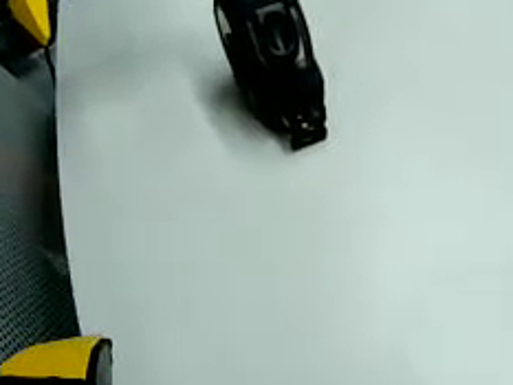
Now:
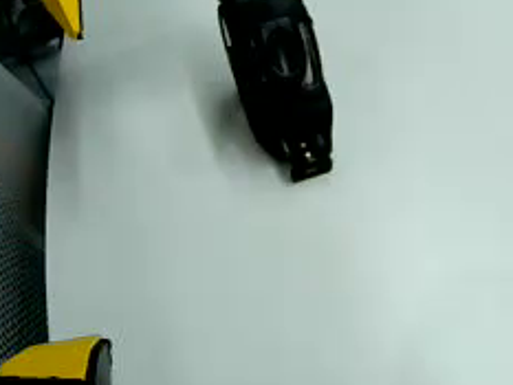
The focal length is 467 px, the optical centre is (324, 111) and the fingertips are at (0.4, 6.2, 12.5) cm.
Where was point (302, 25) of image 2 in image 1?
[293, 9]
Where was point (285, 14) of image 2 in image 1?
[277, 0]
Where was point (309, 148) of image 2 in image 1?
[305, 119]
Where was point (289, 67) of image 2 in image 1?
[284, 45]
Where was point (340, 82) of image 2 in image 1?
[326, 62]
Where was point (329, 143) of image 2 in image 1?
[323, 114]
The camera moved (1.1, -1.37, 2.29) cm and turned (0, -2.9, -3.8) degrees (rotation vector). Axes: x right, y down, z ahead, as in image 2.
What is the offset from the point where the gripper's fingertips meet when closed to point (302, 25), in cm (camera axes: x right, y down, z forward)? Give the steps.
Match in image 1: (293, 9)
Lens distortion: small
Corrected for the turn = (293, 9) rotated by (0, 2.9, 3.8) degrees = (323, 8)
Shift in x = 323 − 302 = 21 px
Pixels from centre = 323 − 324 = -1 px
Depth = (focal length × move right − pixels from centre × move ahead) / shift = (467 × 1.1 − (-1) × 2.29) / 21 = (513.7 − (-2.29)) / 21 = 515.99 / 21 = 24.6 cm
Right of the camera = (x − centre x) × depth / focal length = (302 − 324) × 24.6 / 467 = -1.2 cm
Down from the camera = (y − centre y) × depth / focal length = (25 − 111) × 24.6 / 467 = -4.5 cm
Offset = (right, down, depth) − fingertips = (-1.2, -4.5, 24.6) − (0.4, 6.2, 12.5) = (-1.6, -10.7, 12.1) cm
Between the fingers? no
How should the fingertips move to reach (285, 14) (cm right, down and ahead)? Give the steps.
Match in image 1: (277, 0)
Lens distortion: small
Corrected for the turn = (277, 0) rotated by (0, 2.9, 3.8) degrees = (308, -2)
Shift in x = 308 − 285 = 23 px
Pixels from centre = 308 − 324 = -16 px
Depth = (focal length × move right − pixels from centre × move ahead) / shift = (467 × 1.1 − (-16) × 2.29) / 23 = (513.7 − (-36.64)) / 23 = 550.34 / 23 = 23.9 cm
Right of the camera = (x − centre x) × depth / focal length = (285 − 324) × 23.9 / 467 = -2.0 cm
Down from the camera = (y − centre y) × depth / focal length = (14 − 111) × 23.9 / 467 = -5.0 cm
Offset = (right, down, depth) − fingertips = (-2.0, -5.0, 23.9) − (0.4, 6.2, 12.5) = (-2.4, -11.2, 11.4) cm
Between the fingers? no
